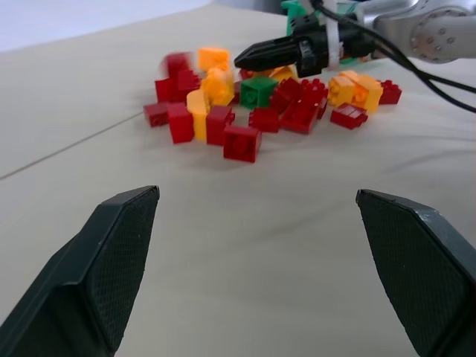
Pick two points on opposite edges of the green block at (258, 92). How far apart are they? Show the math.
True size ≈ 4.0 cm
Opposite edges: (239, 92), (272, 92)
Size in pixels = 272 - 239 = 33 px
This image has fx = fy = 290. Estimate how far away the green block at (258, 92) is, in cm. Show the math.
Depth = focal length * true size / size in pixels = 290 * 4.0 / 33 = 35.2 cm
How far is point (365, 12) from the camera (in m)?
0.310
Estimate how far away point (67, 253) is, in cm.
6.1
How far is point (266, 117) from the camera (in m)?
0.314
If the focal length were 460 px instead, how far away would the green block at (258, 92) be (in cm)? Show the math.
Depth = focal length * true size / size in pixels = 460 * 4.0 / 33 = 55.8 cm
